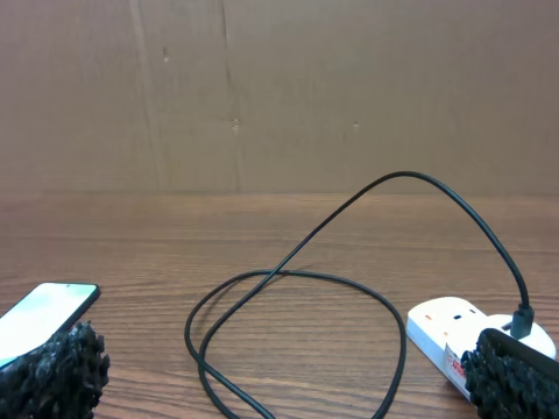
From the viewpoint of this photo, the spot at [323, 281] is 42.1 cm away.
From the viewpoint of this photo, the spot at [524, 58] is 50.9 cm away.
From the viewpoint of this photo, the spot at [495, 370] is 8.4 cm away.
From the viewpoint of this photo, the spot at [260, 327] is 36.1 cm away.
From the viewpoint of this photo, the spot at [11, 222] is 60.7 cm away.
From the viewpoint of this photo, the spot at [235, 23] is 55.2 cm away.
